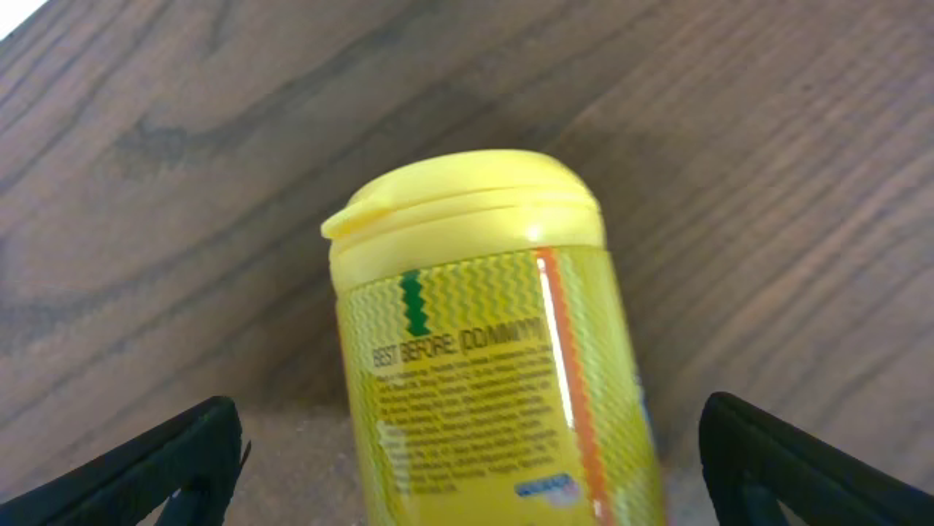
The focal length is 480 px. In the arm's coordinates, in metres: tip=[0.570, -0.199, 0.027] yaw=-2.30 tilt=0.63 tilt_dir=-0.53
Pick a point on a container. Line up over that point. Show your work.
Container: pixel (501, 424)
Where the gripper would land: (461, 435)
Error right in the image ≈ 0.010 m
Error up in the image ≈ 0.006 m
Image right, in the arm's axes = (cos(yaw), sin(yaw)) = (cos(-2.30), sin(-2.30)) = (-0.666, -0.746)
Image up, in the arm's axes = (-sin(yaw), cos(yaw)) = (0.746, -0.666)
Move = error right * image right + error up * image up = 0.010 * (-0.666, -0.746) + 0.006 * (0.746, -0.666) = (-0.002, -0.011) m
Target = tip + move = (0.570, -0.199) + (-0.002, -0.011) = (0.568, -0.210) m
Length of the move = sqrt((-0.002)^2 + (-0.011)^2) = 0.011 m
Lined up before moving (within 0.02 m)? 0.011 < 0.02, so yes
